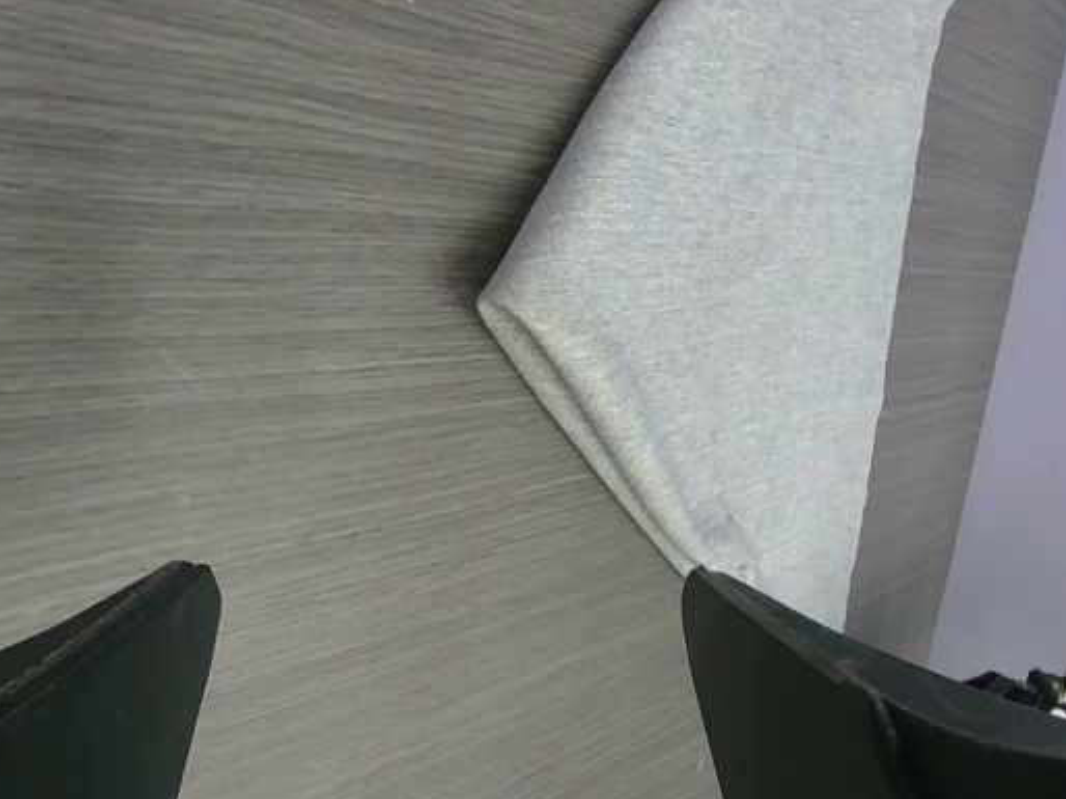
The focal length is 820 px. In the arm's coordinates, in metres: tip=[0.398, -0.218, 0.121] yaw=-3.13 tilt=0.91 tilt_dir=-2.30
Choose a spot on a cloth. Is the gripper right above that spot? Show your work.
Cloth: pixel (693, 291)
Going straight down, the gripper lands at: (206, 475)
Offset right in the picture ≈ 0.214 m
Offset up in the picture ≈ 0.047 m
Picture right, in the arm's axes = (cos(yaw), sin(yaw)) = (cos(-3.13), sin(-3.13)) = (-1.000, -0.012)
Picture up, in the arm's axes = (-sin(yaw), cos(yaw)) = (0.012, -1.000)
Move = offset right × picture right + offset up × picture up = 0.214 × (-1.000, -0.012) + 0.047 × (0.012, -1.000) = (-0.213, -0.050) m
Goal = tip + move = (0.398, -0.218) + (-0.213, -0.050) = (0.185, -0.268) m
Distance to move = √((-0.213)² + (-0.050)²) = 0.219 m
Lined up (within 0.02 m)? 0.219 ≥ 0.02, so no
